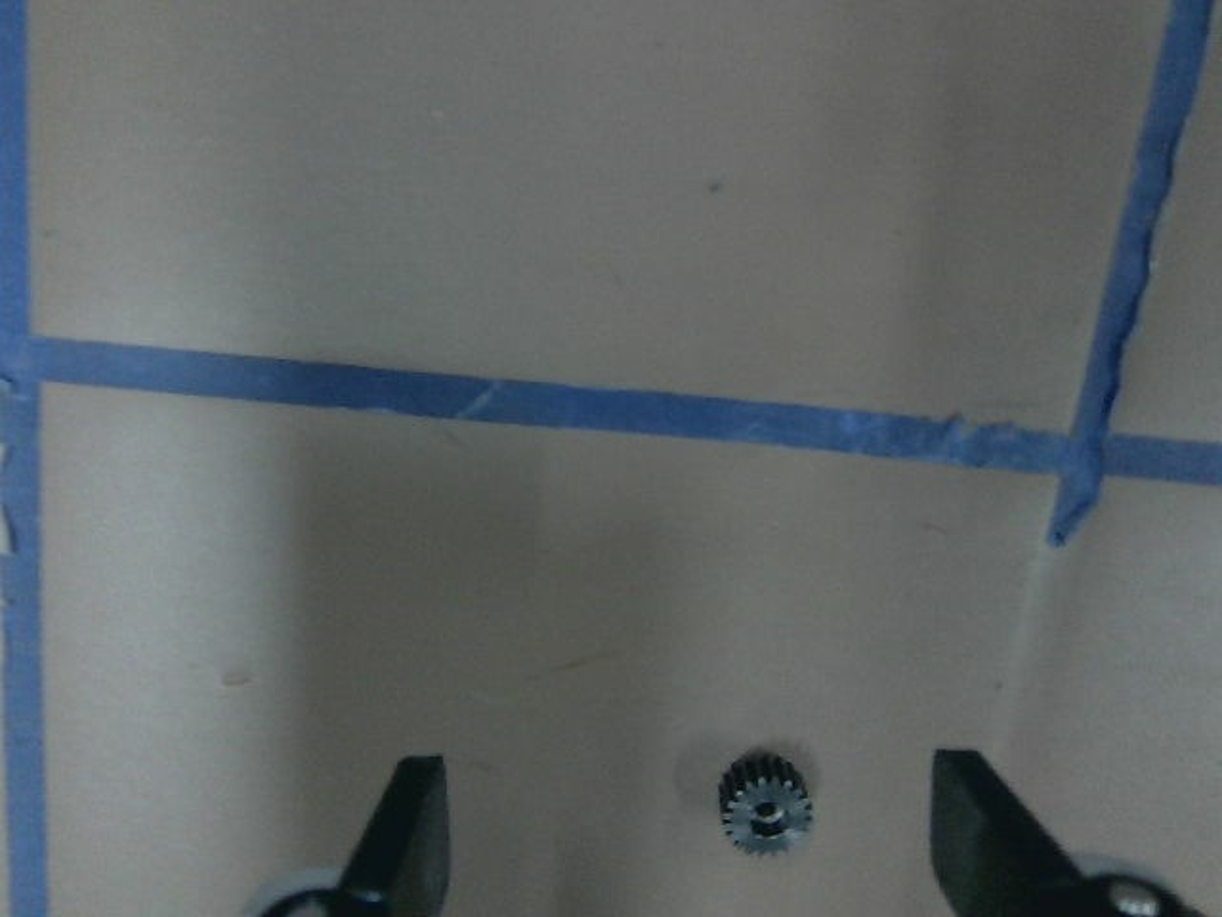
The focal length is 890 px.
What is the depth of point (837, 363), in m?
0.198
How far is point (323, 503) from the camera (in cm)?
20.4
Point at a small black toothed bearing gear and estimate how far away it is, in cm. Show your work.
Pixel: (766, 801)
Edge pixels: (766, 753), (766, 853)
Size in the image = 853 − 753 = 100 px
Physical size ≈ 2.3 cm
Depth = focal length × physical size / size in the image = 890 × 2.3 / 100 = 20.5 cm
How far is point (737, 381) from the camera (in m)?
0.199
